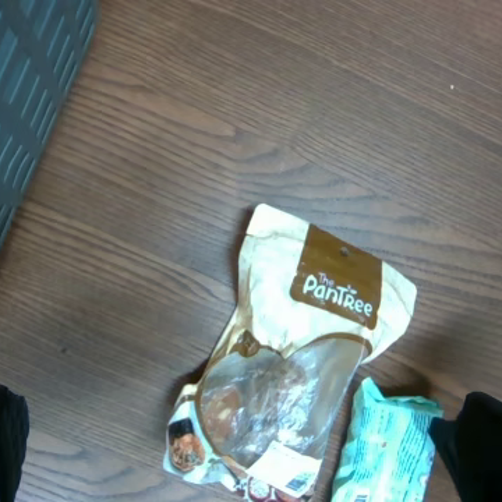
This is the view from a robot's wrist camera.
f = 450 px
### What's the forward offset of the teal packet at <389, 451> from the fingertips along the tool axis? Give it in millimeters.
Approximately 180 millimeters.

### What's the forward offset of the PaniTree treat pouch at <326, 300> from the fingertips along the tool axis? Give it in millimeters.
Approximately 211 millimeters.

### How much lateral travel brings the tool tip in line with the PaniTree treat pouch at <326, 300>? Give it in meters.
Right: 0.065 meters.

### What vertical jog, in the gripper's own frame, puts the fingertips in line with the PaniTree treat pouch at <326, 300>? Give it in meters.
Down: 0.105 meters.

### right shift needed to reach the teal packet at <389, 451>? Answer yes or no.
Yes.

